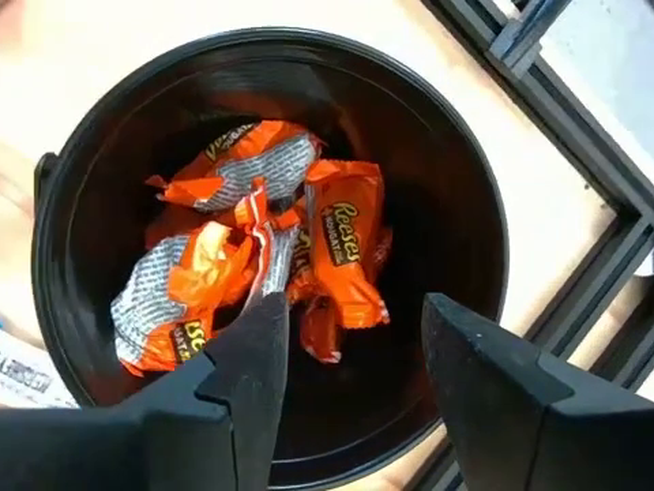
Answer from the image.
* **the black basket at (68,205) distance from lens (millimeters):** 129
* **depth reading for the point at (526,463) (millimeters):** 64
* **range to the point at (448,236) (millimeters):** 177
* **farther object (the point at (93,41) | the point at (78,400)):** point at (93,41)
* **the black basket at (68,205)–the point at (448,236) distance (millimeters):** 134
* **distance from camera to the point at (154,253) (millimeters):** 157
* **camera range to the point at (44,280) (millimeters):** 124
